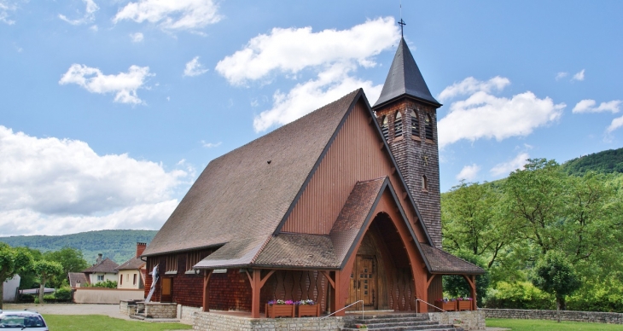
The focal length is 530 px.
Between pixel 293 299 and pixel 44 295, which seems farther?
pixel 44 295

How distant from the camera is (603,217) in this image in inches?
1340

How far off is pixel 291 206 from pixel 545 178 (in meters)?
21.7

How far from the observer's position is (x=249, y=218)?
72.7 feet

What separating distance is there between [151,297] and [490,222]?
24.4 metres

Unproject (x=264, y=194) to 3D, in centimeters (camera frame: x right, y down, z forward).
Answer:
(-202, 128, 2303)

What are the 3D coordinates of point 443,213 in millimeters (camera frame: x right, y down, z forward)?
(10735, 3926, 43094)

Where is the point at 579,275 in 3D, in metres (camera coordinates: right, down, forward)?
(15.76, 6.46, 31.19)

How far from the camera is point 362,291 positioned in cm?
2164

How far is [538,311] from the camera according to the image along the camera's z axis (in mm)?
31562

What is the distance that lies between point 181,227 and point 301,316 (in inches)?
540

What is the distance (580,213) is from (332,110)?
807 inches

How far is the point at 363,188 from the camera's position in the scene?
21.8m

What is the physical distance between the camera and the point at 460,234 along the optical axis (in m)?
39.8

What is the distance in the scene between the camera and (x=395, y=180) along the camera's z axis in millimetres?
24297

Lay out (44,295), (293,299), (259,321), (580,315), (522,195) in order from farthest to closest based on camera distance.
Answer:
1. (44,295)
2. (522,195)
3. (580,315)
4. (293,299)
5. (259,321)

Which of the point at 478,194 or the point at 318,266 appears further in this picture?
the point at 478,194

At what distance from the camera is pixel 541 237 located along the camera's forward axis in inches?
1367

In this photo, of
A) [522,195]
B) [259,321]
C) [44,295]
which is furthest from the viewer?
[44,295]

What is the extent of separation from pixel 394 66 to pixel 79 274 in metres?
63.0

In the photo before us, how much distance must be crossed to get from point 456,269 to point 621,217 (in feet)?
61.5

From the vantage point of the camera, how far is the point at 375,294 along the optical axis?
22.1 metres

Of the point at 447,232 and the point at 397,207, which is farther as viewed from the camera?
the point at 447,232
